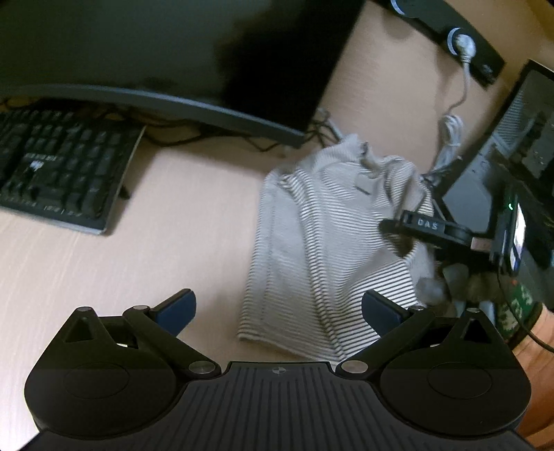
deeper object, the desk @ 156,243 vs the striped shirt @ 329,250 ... the striped shirt
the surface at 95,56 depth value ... 6.4 inches
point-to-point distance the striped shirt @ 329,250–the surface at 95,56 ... 12.5 inches
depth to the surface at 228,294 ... 8.6 inches
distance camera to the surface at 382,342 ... 2.8 inches
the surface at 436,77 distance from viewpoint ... 14.2 inches
